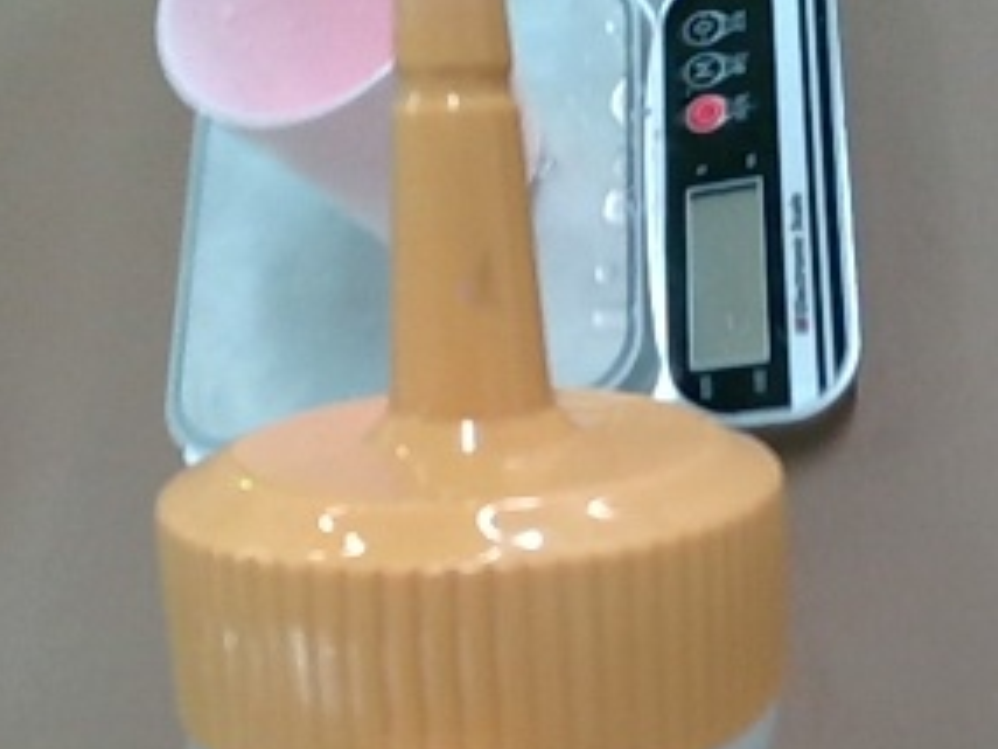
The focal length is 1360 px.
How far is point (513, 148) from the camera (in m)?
0.097
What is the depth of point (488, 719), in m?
0.087
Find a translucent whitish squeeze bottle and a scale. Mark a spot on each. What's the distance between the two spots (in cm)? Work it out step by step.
Translucent whitish squeeze bottle: pixel (477, 600), depth ≈ 8.4 cm
Scale: pixel (677, 92), depth ≈ 38.5 cm
Offset across the image ≈ 12.5 cm
Depth offset = 38.5 - 8.4 = 30.1 cm
Straight-line distance = √(offset across the image² + depth offset²) = √(12.5² + 30.1²) = 32.6 cm
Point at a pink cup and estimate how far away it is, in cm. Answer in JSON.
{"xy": [274, 22], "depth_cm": 31.2}
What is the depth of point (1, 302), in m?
0.474
